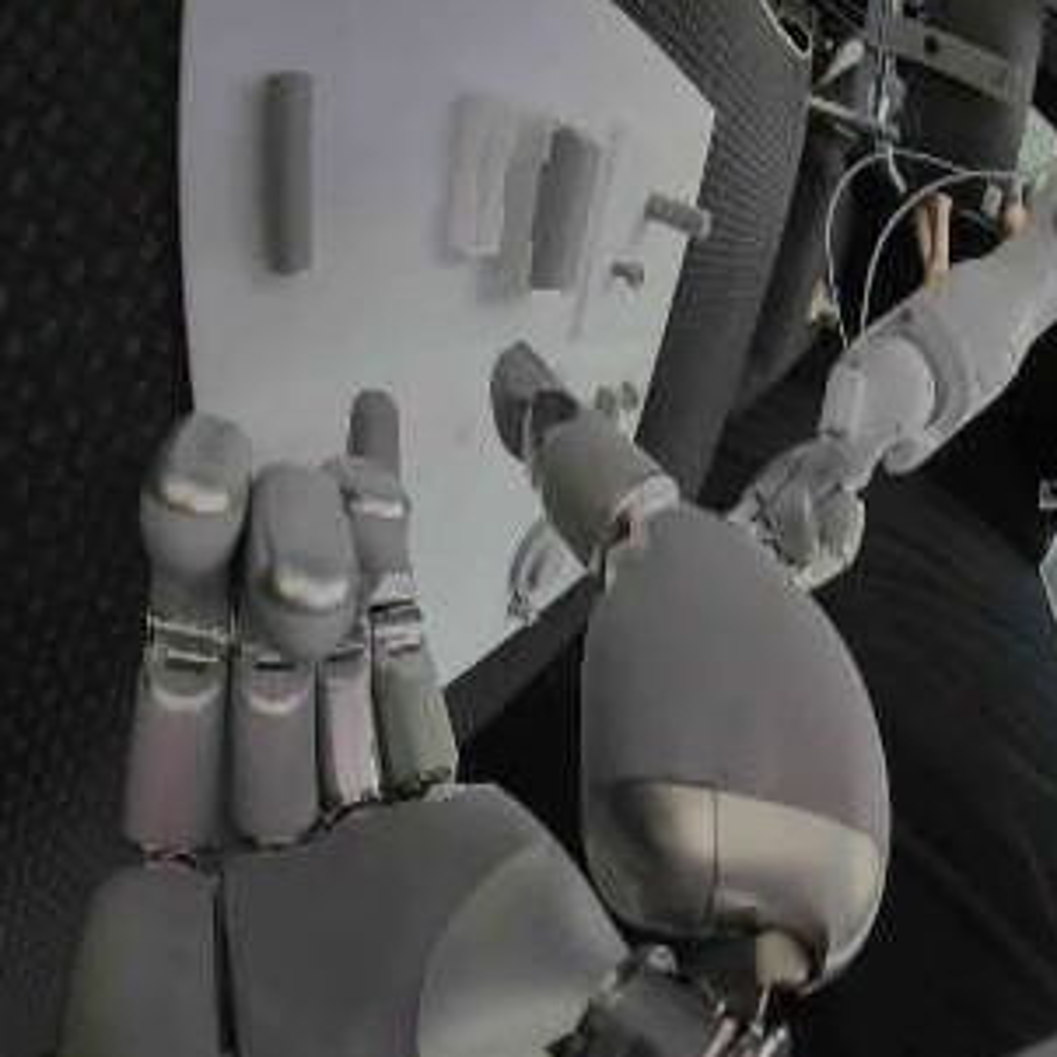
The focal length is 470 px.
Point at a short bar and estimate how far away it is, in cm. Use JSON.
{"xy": [288, 173], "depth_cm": 12.6}
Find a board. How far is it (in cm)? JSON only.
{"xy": [372, 33], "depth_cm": 13.1}
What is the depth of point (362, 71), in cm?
13.6
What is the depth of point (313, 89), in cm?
11.7
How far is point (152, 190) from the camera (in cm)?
11.2
